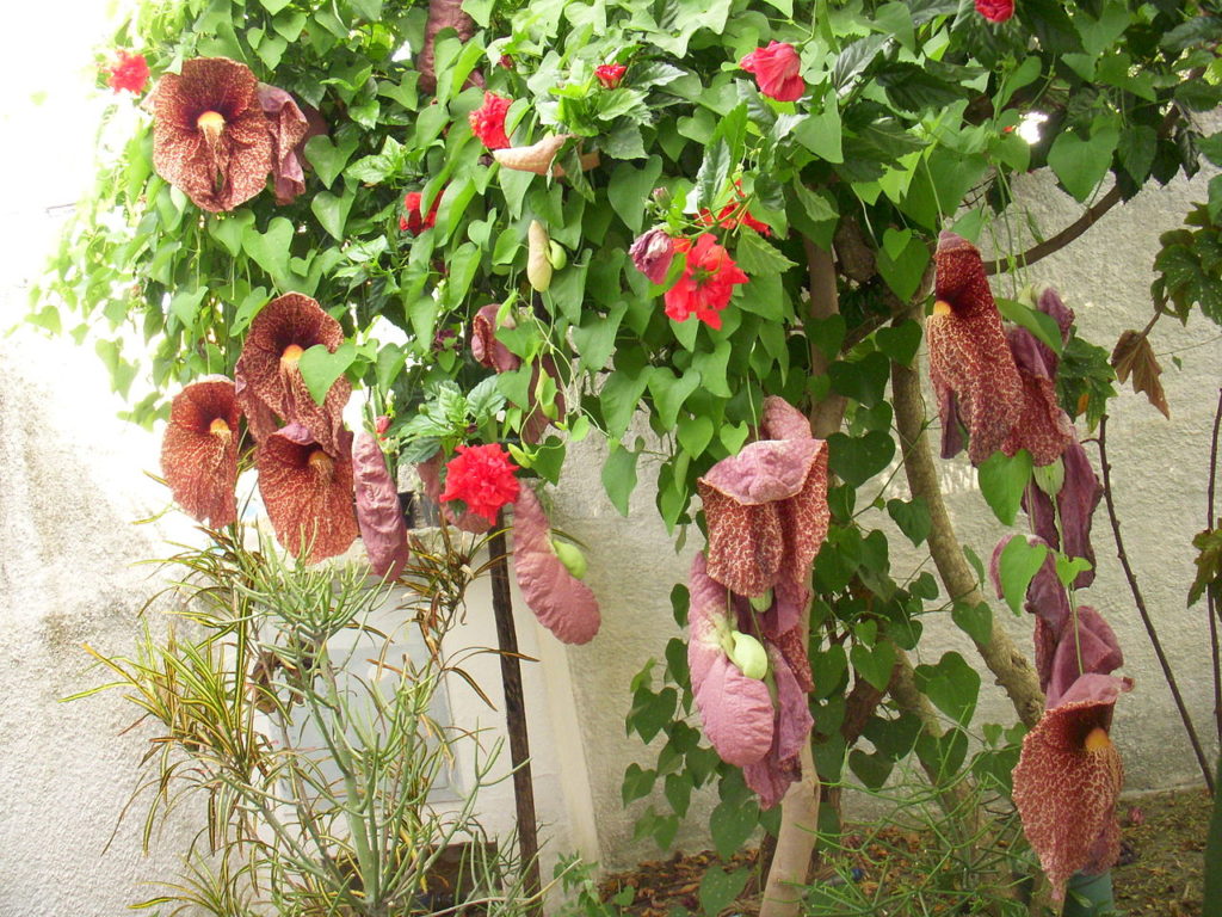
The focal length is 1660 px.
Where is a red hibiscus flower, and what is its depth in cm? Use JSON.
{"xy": [703, 282], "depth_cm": 159.0}
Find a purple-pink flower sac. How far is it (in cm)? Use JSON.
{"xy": [377, 509], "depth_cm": 189.5}
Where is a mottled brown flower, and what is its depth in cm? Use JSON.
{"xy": [284, 368], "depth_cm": 194.7}
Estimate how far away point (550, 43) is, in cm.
177.8
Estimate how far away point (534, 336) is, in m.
1.813
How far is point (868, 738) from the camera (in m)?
2.143
